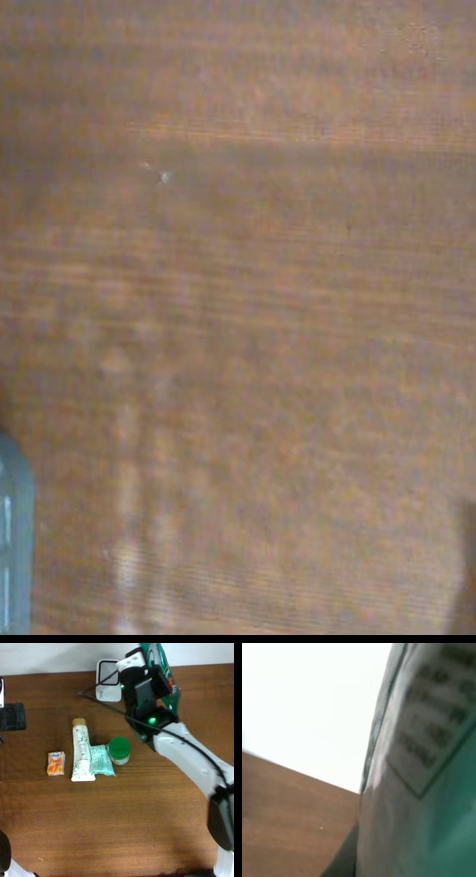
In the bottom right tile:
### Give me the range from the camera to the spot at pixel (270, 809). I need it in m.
0.343 m

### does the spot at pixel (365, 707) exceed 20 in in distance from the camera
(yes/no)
No

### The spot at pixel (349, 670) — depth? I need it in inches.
10.3 in

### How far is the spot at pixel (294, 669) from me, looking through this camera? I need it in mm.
261 mm

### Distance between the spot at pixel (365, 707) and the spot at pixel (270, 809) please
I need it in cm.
22.1 cm

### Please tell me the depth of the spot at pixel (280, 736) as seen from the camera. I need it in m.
0.351 m

